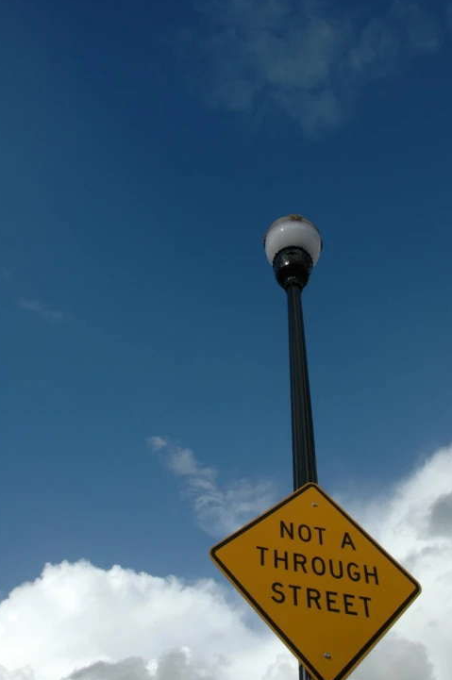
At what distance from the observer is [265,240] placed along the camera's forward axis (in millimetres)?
5387

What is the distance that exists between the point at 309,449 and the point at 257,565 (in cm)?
98

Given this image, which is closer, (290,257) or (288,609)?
(288,609)

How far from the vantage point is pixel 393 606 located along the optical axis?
305cm

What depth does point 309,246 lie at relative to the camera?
5.18 meters

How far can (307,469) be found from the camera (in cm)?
364

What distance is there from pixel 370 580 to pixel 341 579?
183 millimetres

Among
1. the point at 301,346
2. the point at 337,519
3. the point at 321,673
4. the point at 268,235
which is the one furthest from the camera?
the point at 268,235

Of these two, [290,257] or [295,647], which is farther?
[290,257]

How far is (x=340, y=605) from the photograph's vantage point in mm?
2932

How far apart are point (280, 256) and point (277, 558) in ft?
9.32

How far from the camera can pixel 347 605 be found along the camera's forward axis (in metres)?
2.94

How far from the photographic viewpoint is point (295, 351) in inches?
173

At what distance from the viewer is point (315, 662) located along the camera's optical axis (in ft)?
8.87

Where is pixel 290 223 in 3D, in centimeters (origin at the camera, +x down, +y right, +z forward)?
(-103, 56, 519)

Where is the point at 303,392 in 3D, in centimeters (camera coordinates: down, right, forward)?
(37, 55, 414)

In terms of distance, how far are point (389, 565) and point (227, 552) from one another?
3.05ft

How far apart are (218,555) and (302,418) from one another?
49.7 inches

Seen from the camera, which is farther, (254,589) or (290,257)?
(290,257)

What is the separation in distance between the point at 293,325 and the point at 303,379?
54 centimetres

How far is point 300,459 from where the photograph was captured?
371cm

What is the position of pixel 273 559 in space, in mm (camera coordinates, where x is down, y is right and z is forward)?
(1141, 245, 3040)

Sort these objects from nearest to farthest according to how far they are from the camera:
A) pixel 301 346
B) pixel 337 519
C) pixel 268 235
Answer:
pixel 337 519
pixel 301 346
pixel 268 235
